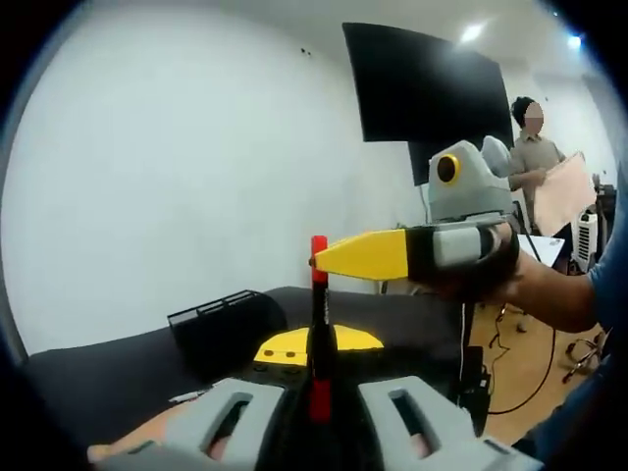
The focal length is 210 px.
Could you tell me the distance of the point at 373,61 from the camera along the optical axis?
0.37 metres

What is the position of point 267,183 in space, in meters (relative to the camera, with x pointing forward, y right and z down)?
(0.835, -0.210, -0.219)

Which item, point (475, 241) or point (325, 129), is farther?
point (325, 129)

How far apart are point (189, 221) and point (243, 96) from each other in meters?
0.61

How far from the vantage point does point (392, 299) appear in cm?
51.5

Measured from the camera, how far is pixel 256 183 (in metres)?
0.80

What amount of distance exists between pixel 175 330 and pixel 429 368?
16.84 inches

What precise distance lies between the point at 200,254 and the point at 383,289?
48.10 inches

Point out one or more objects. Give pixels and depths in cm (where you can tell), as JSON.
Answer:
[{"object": "red-and-black pen", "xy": [319, 324], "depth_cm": 11.0}, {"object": "dark table", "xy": [88, 383]}, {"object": "person standing", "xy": [540, 157]}, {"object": "black mesh holder", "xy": [221, 329]}]

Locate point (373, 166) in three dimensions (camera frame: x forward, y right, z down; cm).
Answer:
(153.3, 43.9, -54.3)

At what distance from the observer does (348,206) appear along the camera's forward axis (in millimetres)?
1246

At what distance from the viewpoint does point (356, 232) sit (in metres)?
1.29

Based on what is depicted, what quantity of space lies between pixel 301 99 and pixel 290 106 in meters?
0.13

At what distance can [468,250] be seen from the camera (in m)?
0.09

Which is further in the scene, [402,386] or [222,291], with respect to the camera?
[222,291]

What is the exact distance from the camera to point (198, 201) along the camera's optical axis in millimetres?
618

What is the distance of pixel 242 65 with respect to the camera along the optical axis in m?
0.73

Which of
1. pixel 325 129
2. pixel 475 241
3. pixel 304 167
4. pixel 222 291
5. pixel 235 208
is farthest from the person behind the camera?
pixel 325 129
